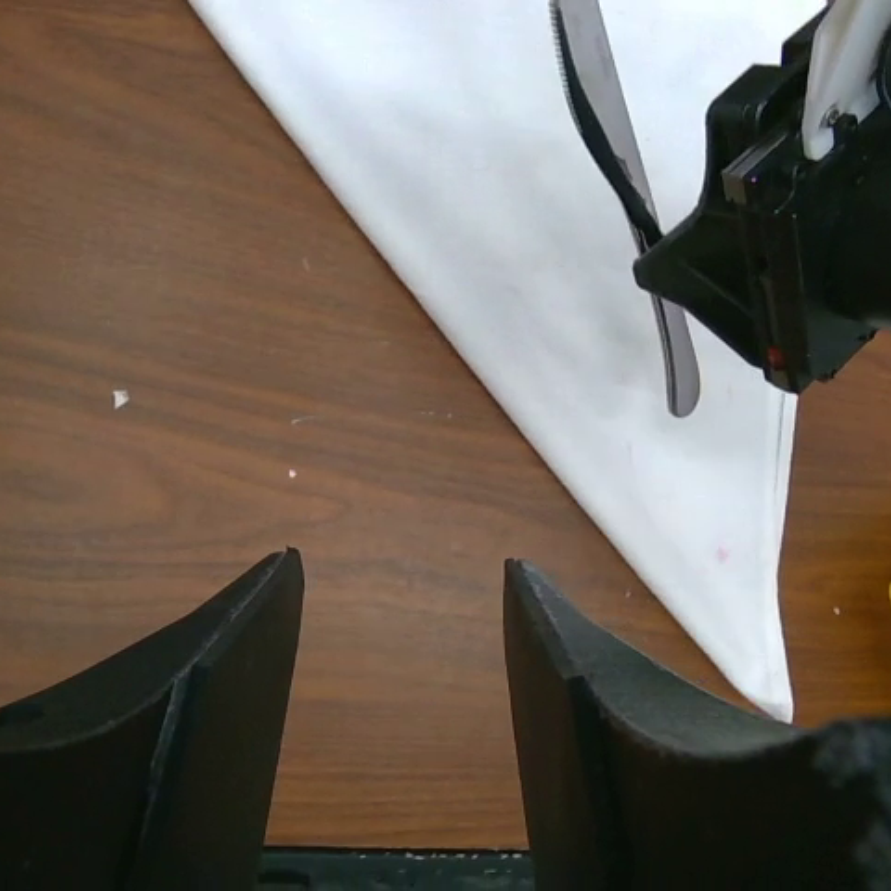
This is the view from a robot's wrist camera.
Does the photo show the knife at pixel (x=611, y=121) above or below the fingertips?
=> In the photo, the knife at pixel (x=611, y=121) is above the fingertips.
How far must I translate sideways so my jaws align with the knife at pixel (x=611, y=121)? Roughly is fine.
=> Best guess: 7 cm to the right.
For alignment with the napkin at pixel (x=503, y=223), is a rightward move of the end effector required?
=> yes
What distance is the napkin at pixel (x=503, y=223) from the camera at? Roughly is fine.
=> About 38 cm.
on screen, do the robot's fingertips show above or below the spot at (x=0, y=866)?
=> The robot's fingertips appear above the spot at (x=0, y=866) in the 2D image.
